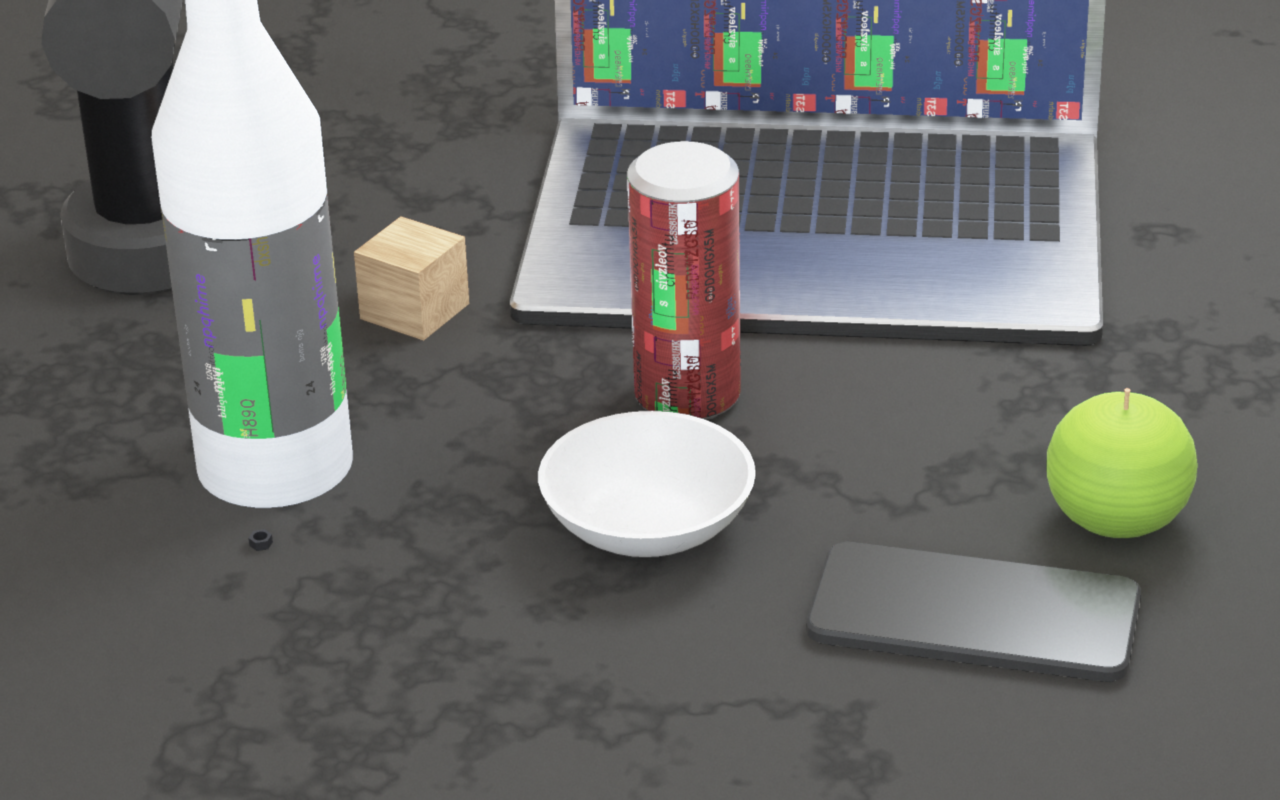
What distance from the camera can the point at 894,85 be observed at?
1674 mm

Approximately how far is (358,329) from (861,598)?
34.8 cm

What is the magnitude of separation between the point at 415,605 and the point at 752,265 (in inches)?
12.34

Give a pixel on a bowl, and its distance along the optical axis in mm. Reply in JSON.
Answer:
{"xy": [646, 482], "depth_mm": 1424}

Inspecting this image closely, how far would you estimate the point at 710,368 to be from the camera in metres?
1.451

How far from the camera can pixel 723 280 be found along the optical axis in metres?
1.428

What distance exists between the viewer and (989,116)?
167.7cm

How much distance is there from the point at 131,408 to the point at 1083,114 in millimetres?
559

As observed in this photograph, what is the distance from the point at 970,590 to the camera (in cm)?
134.2

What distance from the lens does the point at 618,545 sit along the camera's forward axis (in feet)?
4.442

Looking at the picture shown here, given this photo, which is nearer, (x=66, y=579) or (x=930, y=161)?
(x=66, y=579)

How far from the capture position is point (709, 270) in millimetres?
1420

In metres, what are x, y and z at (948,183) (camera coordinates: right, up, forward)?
(0.169, 0.119, 1.634)

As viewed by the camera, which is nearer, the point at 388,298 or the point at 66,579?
the point at 66,579

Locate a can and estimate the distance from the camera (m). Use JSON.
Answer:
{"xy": [685, 279], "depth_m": 1.419}

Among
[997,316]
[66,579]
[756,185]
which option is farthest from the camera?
[756,185]

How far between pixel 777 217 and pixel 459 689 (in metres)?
0.407

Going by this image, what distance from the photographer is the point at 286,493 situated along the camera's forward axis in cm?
142.0

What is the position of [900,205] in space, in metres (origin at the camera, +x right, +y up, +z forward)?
(0.141, 0.106, 1.614)
